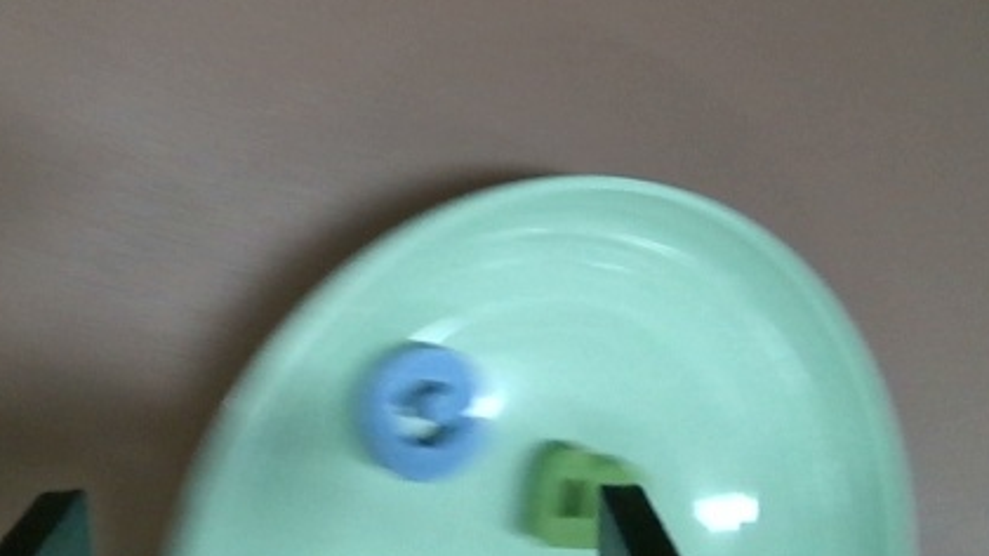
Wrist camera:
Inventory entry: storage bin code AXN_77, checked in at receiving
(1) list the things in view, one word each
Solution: plate, letters, gripper, table
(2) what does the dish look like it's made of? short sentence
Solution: It looks like glossy plastic or glazed ceramic.
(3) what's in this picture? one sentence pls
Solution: A blue round letter-like piece and a green piece sit on a mint green plate on a brownish surface, with dark gripper tips at the bottom edge.
(4) Say whether the mint plate at pixel 775,314 is left of the gripper.
Solution: Nope.
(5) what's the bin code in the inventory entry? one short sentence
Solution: The bin code is AXN_77.
(6) Gripper needs to face the blue round letter at pixel 422,411. What's the shift across and up/down? Answer in a sentence.
Solution: You'd go 16 mm to the right and 1 mm up.
